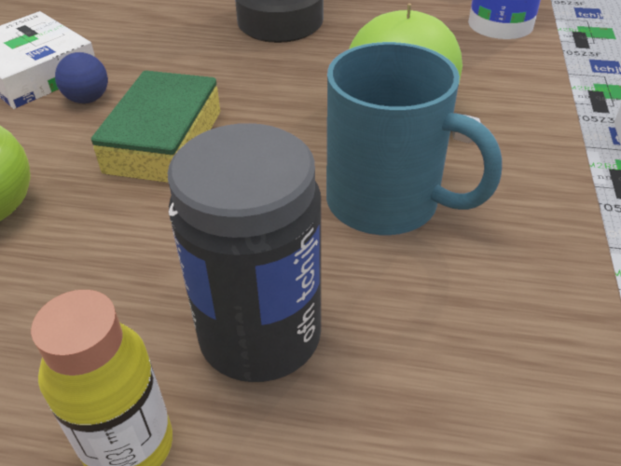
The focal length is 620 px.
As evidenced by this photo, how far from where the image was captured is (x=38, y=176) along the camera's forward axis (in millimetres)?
436

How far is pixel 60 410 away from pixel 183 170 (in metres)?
0.104

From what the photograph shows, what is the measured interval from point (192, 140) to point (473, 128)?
0.156 meters

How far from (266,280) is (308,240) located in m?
0.024

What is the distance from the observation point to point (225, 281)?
258mm

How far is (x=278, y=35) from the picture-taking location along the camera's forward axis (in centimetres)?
56.2

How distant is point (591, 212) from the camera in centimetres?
40.4

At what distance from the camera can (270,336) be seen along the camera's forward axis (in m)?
0.285

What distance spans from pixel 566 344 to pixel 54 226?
1.030ft

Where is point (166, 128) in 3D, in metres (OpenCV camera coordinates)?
(-0.098, -0.071, 0.422)

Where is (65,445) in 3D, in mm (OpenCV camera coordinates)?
(-115, 100, 293)

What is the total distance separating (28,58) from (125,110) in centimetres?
12.6

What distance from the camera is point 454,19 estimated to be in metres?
0.600

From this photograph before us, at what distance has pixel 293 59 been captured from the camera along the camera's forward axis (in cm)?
54.9

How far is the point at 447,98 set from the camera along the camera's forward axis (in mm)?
335

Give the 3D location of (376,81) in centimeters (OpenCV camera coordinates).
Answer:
(4.1, -9.6, 39.4)

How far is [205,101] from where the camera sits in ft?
1.483
